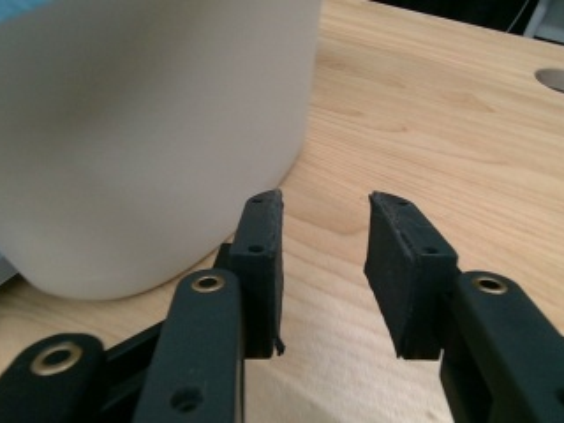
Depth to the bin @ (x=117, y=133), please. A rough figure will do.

11 cm

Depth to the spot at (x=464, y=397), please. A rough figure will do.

7 cm

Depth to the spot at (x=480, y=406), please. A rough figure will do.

6 cm

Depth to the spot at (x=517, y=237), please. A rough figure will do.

19 cm

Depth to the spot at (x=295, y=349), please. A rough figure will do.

15 cm

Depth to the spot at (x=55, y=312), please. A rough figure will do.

16 cm

